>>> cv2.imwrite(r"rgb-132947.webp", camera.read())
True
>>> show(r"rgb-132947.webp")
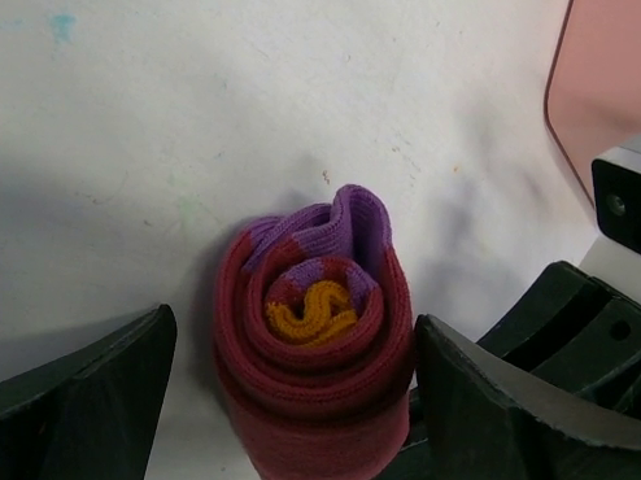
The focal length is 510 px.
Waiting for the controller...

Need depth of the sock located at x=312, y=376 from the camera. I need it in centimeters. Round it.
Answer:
Approx. 14 centimeters
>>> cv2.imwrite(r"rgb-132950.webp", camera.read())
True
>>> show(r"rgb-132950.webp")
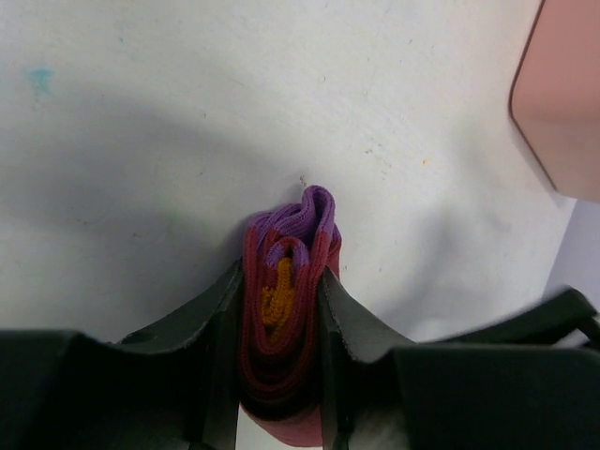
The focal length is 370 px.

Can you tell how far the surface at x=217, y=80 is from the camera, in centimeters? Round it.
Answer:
Approx. 13 centimeters
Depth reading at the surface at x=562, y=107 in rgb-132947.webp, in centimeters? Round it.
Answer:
Approx. 35 centimeters
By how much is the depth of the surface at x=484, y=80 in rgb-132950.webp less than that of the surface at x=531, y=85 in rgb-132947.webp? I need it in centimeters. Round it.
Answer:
7 centimeters
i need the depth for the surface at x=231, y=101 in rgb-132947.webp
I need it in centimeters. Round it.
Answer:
Approx. 16 centimeters
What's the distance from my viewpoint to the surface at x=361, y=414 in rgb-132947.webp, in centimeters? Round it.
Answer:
Approx. 14 centimeters
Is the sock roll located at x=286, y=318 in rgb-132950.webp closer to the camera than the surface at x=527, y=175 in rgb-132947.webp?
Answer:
Yes
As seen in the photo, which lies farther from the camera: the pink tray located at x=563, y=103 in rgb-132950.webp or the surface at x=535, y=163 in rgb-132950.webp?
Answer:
The surface at x=535, y=163 in rgb-132950.webp
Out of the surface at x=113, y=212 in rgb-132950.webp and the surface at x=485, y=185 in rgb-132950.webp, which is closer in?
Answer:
The surface at x=113, y=212 in rgb-132950.webp
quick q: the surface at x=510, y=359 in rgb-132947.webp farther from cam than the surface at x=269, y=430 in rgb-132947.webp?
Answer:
Yes
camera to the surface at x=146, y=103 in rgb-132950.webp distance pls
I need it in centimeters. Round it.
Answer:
Approx. 12 centimeters
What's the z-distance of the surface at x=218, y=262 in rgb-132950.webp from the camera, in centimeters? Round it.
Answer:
Approx. 15 centimeters
